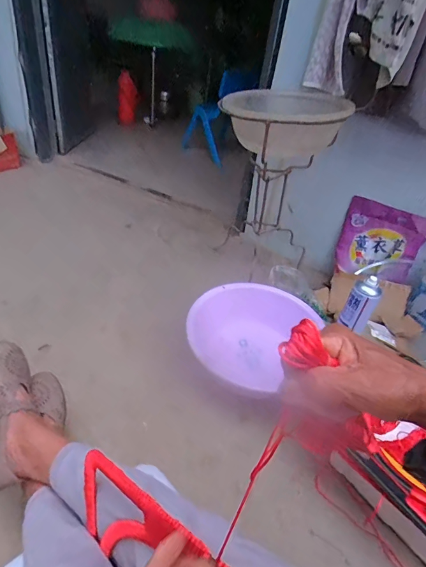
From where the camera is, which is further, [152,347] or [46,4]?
[46,4]

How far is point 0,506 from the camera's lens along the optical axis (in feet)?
2.148

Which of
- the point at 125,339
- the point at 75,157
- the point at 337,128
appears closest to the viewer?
the point at 337,128

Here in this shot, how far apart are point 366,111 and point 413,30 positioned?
0.233 m

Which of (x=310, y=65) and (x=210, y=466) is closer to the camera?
(x=210, y=466)

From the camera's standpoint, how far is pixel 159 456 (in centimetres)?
77.5

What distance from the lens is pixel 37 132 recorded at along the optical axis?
210.3cm

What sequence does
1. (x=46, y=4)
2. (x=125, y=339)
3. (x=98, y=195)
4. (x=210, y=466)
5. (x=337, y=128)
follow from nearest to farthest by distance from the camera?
(x=210, y=466) → (x=337, y=128) → (x=125, y=339) → (x=98, y=195) → (x=46, y=4)

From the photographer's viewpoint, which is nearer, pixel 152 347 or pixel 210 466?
pixel 210 466

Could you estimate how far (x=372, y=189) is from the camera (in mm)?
1184

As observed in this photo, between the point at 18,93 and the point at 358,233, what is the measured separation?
1.950m

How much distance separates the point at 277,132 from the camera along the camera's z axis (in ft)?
3.467

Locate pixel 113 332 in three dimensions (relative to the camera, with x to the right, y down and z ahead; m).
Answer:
(-0.321, 0.160, 1.148)

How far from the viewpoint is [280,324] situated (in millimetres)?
1062

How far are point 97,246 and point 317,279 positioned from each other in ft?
2.943

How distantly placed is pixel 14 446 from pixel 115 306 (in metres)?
0.640

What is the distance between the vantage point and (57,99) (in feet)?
6.961

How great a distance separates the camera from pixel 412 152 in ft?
3.316

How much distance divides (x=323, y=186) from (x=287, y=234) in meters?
0.201

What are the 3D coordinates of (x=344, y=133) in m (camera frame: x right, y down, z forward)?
(0.385, -0.441, 1.042)

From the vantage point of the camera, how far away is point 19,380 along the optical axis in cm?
64.6

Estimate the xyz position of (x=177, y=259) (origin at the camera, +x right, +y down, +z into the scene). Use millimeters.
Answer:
(-148, -100, 1480)

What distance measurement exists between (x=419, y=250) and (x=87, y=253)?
1208 mm
